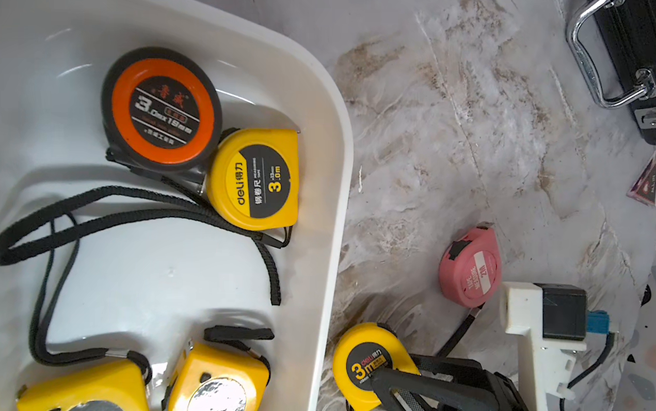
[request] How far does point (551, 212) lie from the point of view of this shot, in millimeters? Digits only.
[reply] 368
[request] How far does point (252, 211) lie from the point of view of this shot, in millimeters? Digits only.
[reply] 205
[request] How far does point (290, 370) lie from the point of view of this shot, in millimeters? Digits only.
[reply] 219
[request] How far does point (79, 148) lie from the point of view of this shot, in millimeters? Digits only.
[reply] 190
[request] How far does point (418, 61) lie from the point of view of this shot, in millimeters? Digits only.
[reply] 277
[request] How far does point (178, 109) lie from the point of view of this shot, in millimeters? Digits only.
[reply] 176
